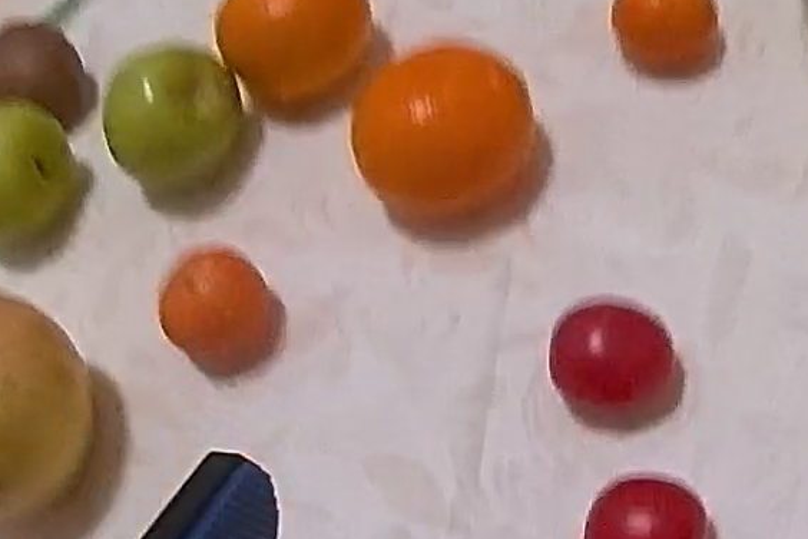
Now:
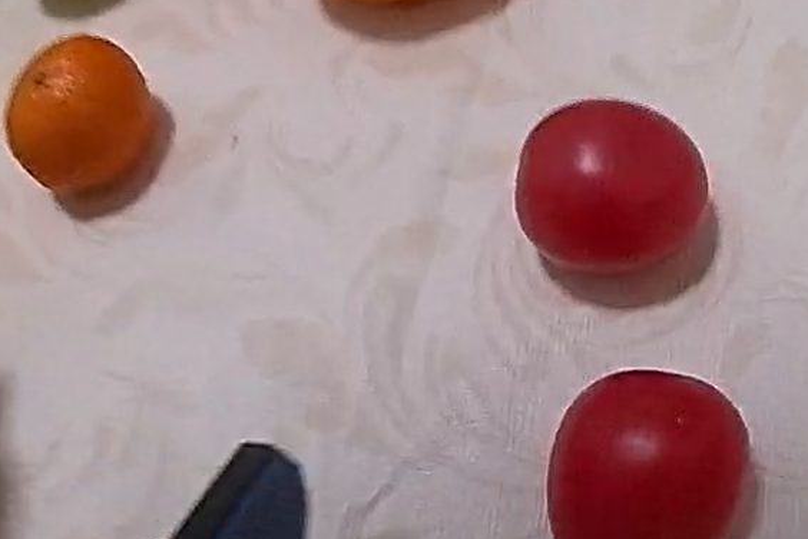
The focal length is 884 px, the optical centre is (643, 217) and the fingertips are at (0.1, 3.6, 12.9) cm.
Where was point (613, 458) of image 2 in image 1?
[623, 531]
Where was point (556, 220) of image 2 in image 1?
[577, 379]
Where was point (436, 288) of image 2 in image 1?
[497, 427]
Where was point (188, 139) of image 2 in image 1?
[298, 322]
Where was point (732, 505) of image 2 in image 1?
out of view
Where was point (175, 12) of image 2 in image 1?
[270, 218]
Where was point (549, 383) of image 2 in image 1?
[579, 486]
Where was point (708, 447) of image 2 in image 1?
[683, 522]
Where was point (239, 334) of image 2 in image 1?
[361, 464]
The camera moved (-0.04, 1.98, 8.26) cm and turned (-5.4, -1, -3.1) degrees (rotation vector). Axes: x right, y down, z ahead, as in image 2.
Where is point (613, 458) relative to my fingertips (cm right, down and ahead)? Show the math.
Match in image 1: (623, 531)
Lens distortion: too large to triangulate
Estimated depth ≈ 11.9 cm
Right of the camera = (x − centre x) × depth / focal length = (613 − 643) × 11.9 / 884 = -0.4 cm
Down from the camera = (y − centre y) × depth / focal length = (458 − 217) × 11.9 / 884 = 3.2 cm
From the fingertips = (right, down, depth) − fingertips = (-0.4, 3.2, 11.9) − (0.1, 3.6, 12.9) = (-0.5, -0.4, -1.0) cm
If I closed now, would that point be between the fingertips? yes
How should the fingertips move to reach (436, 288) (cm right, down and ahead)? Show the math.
Match in image 1: (497, 427)
Lens distortion: small
Without the rotation = (497, 427) rotated by (5.4, 1, 3.1) degrees = (506, 333)
Disparity in x = 506 − 436 = 70 px
Pixels from centre = 506 − 643 = -137 px
Depth = (focal length × move right − pixels from centre × move ahead) / disparity = (884 × (-0.04) − (-137) × 8.26) / 70 = (-35.36 − (-1131.62)) / 70 = 1096.26 / 70 = 15.7 cm
Right of the camera = (x − centre x) × depth / focal length = (436 − 643) × 15.7 / 884 = -3.7 cm
Down from the camera = (y − centre y) × depth / focal length = (288 − 217) × 15.7 / 884 = 1.3 cm
From the fingertips = (right, down, depth) − fingertips = (-3.7, 1.3, 15.7) − (0.1, 3.6, 12.9) = (-3.8, -2.3, 2.8) cm
If I closed now, would that point be between the fingertips? no
